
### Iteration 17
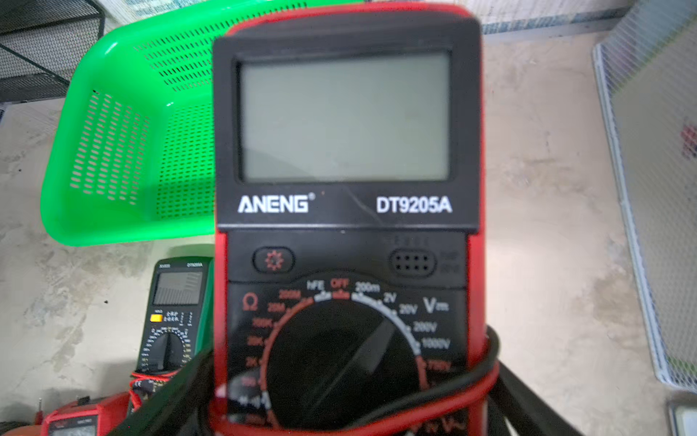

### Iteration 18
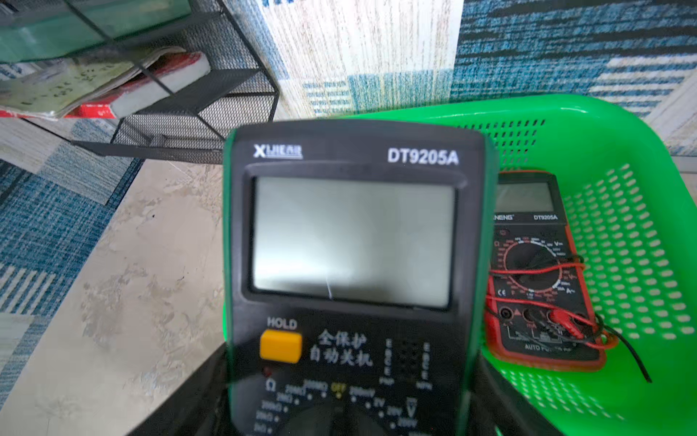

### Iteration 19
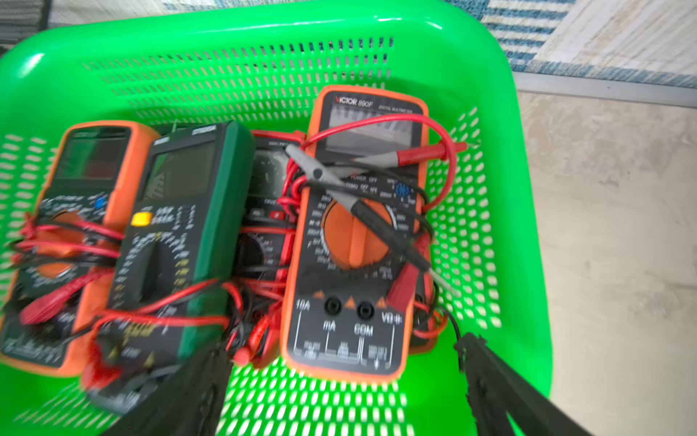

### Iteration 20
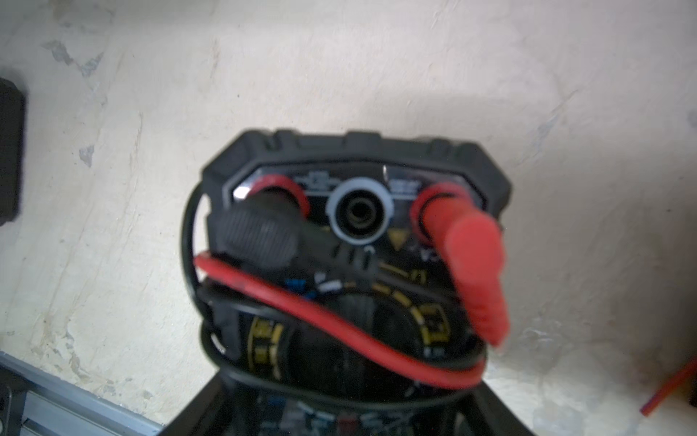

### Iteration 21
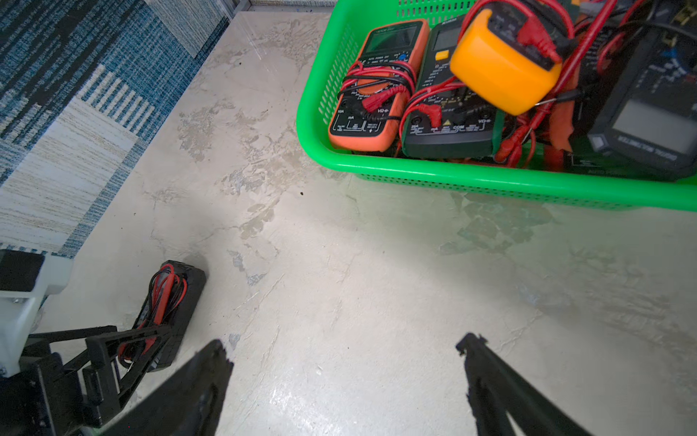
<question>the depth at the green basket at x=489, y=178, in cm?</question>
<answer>18.8 centimeters</answer>
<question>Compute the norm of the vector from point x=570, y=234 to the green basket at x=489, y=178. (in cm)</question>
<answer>13.6 centimeters</answer>
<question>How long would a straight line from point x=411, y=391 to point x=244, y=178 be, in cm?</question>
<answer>34.7 centimeters</answer>
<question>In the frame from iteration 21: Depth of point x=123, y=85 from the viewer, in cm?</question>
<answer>47.9 centimeters</answer>
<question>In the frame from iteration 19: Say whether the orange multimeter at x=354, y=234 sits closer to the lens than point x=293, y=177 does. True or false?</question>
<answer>true</answer>
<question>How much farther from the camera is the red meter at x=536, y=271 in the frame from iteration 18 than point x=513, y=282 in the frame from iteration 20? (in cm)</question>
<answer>8.9 centimeters</answer>
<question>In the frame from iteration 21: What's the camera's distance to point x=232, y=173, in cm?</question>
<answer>40.2 centimeters</answer>
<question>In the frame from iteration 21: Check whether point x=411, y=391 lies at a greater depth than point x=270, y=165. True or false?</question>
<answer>false</answer>
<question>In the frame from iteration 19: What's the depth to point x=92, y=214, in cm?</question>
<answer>17.5 centimeters</answer>
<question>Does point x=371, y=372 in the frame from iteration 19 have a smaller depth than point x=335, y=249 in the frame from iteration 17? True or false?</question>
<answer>false</answer>
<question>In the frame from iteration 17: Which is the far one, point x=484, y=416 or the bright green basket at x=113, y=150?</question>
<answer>the bright green basket at x=113, y=150</answer>
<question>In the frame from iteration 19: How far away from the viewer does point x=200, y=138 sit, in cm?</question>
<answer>16.8 centimeters</answer>
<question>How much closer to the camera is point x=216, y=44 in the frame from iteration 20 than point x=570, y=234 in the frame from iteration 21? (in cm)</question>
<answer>6.1 centimeters</answer>
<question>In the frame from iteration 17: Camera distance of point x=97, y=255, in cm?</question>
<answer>36.7 centimeters</answer>
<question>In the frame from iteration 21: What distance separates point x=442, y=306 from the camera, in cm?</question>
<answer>25.5 centimeters</answer>
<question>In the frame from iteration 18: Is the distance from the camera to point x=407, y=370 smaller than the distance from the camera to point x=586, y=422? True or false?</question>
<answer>true</answer>
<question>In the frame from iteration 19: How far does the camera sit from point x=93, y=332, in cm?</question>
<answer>14.6 centimeters</answer>
